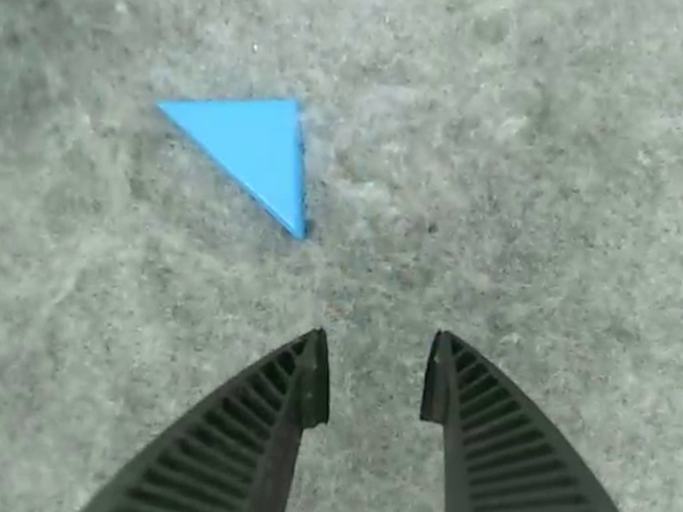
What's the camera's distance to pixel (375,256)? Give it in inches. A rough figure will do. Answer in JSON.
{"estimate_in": 6}
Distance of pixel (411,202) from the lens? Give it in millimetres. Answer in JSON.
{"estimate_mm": 160}
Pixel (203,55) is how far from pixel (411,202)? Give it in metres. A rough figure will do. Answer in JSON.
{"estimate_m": 0.07}
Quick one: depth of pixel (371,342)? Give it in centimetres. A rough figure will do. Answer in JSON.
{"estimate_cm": 16}
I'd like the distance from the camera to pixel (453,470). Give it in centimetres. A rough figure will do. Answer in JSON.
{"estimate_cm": 9}
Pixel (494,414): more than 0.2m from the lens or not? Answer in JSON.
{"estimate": false}
